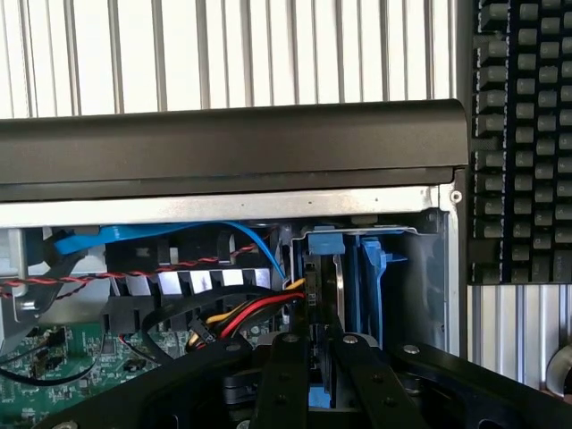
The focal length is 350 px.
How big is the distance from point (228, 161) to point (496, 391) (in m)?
0.117

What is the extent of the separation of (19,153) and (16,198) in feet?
0.064

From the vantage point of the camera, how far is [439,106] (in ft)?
0.489

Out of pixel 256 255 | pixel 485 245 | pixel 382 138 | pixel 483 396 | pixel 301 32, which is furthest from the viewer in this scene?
pixel 301 32

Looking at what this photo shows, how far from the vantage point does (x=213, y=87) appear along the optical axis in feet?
1.059

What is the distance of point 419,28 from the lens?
0.318 metres

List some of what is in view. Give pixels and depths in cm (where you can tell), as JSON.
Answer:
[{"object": "blue cable", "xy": [159, 230]}, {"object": "disk", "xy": [323, 269], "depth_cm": 17.0}, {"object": "keyboard", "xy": [523, 135], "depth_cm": 28.1}]

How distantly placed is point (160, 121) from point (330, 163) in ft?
0.244

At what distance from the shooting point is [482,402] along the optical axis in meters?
0.082

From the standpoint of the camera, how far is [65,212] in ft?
0.493

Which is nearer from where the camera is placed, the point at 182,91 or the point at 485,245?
the point at 485,245

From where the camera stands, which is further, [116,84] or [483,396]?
[116,84]

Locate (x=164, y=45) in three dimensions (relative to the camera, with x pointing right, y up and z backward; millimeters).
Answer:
(-111, 159, -321)

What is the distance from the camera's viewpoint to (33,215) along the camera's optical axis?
15.1 cm

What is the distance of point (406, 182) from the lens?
0.147m

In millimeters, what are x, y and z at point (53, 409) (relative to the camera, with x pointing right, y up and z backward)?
(-212, -174, -317)

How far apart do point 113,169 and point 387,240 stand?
0.480 ft

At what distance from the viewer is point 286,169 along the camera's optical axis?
0.479ft
